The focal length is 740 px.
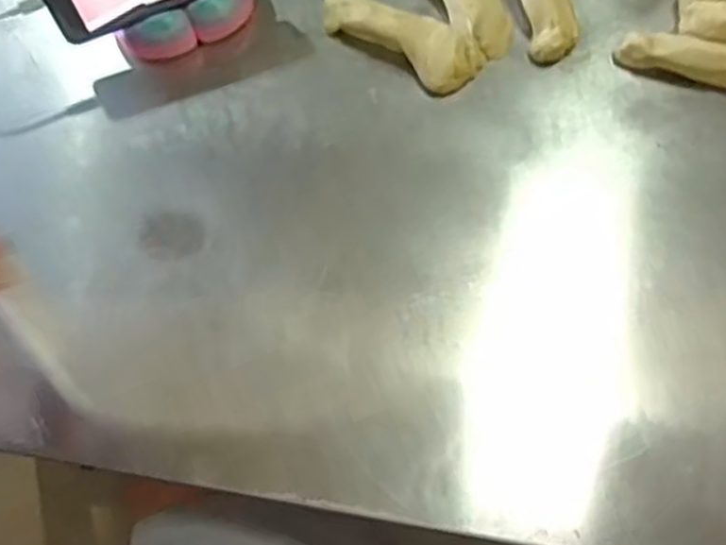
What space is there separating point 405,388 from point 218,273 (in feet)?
0.52

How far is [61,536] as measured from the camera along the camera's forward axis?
1.18m

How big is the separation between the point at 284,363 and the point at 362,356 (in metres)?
0.06

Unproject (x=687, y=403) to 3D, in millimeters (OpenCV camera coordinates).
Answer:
(226, 91, 495)

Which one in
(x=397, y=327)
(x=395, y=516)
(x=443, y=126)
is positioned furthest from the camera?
(x=443, y=126)

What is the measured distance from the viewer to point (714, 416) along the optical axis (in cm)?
49.0

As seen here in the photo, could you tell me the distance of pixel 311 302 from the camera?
1.765 ft

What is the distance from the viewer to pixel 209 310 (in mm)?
534

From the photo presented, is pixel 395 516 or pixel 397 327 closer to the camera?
pixel 395 516

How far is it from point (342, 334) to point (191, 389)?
0.11 m

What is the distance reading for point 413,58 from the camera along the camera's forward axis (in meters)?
0.60

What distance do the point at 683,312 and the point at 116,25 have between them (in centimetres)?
49.4

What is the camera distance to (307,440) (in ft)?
1.64

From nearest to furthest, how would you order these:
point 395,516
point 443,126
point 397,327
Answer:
point 395,516
point 397,327
point 443,126

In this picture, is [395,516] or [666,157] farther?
[666,157]

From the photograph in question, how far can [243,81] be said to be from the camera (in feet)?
2.03

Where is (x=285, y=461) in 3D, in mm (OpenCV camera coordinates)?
(-51, 127, 494)

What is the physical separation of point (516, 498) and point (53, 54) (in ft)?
1.66

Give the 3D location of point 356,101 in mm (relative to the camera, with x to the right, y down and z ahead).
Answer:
(-4, -136, 601)

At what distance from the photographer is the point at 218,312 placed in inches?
21.01

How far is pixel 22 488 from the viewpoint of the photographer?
46.53 inches

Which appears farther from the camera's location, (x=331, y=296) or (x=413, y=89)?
(x=413, y=89)

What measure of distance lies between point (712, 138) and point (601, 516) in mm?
309
